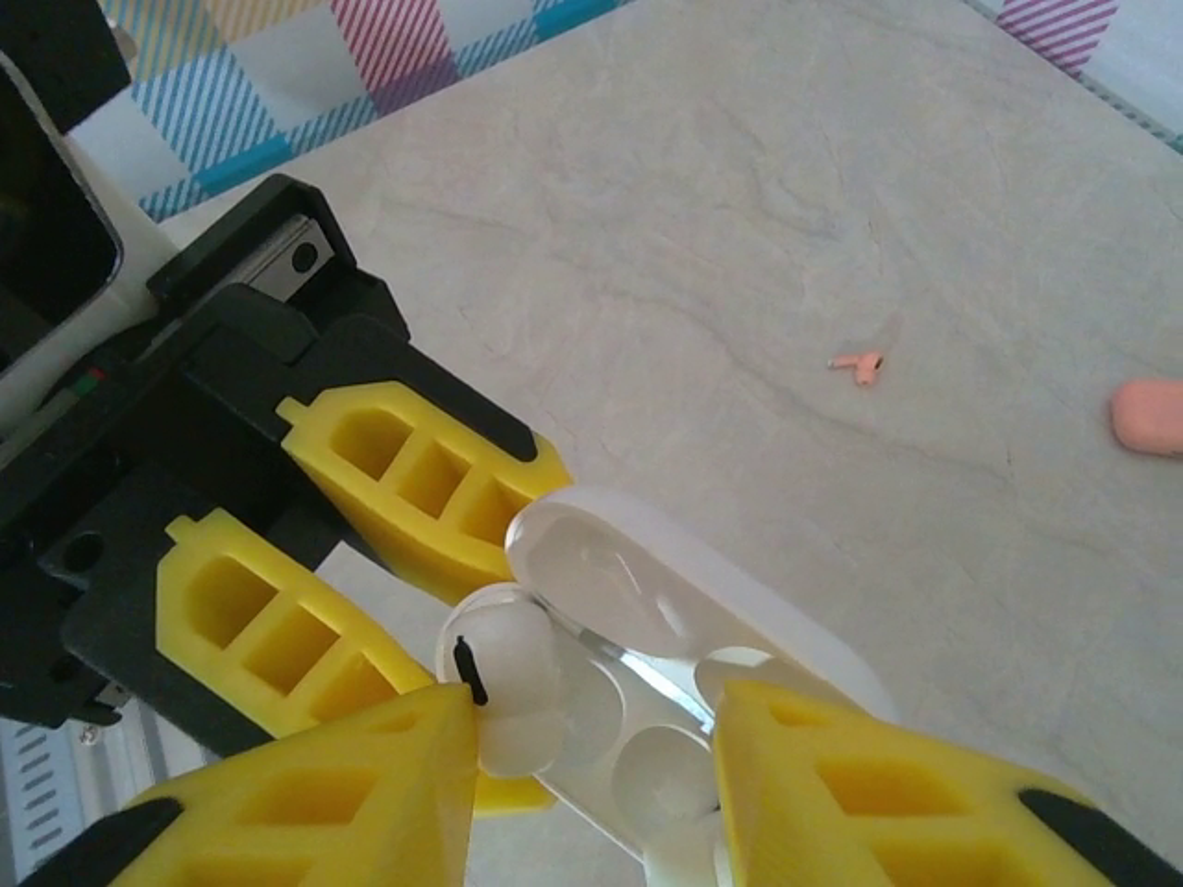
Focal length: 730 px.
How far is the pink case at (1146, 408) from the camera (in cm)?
43.4
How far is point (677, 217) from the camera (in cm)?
53.4
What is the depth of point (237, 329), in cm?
11.5
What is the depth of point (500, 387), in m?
0.49
